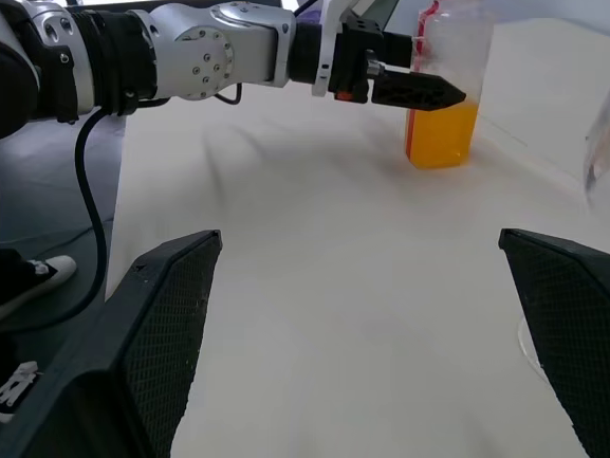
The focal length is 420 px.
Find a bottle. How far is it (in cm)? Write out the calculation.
Location: (453, 42)
Edge pixels: (412, 64), (483, 77)
Size in the image = sqrt((483 - 412)^2 + (77 - 64)^2) = 72 px
Real size: about 5.8 cm
Distance = focal length * real size / size in the image = 420 * 5.8 / 72 = 33.8 cm
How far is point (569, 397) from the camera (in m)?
0.077
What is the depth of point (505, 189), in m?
0.351
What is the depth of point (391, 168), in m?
0.381
